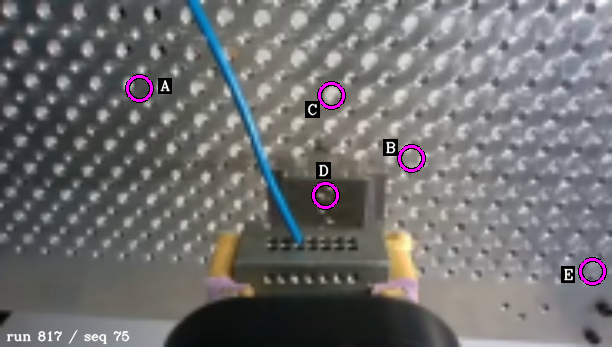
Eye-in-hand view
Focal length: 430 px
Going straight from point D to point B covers 0.140 m.
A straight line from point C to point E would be 0.224 m long.
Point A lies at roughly 0.259 m from the camera.
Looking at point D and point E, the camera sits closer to point D.
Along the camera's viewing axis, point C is 0.255 m out.
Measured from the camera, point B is 0.272 m away.
